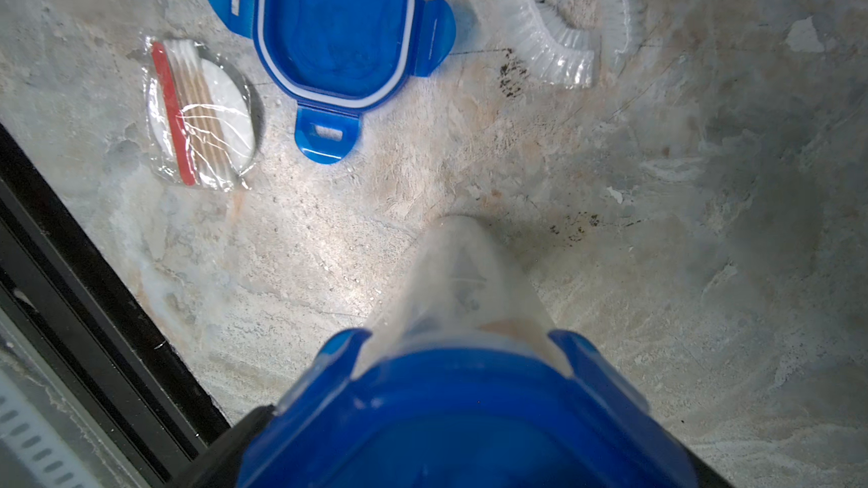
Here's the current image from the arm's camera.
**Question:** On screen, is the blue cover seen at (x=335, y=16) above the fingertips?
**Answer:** yes

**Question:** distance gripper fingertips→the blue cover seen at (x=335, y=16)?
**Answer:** 18.0 centimetres

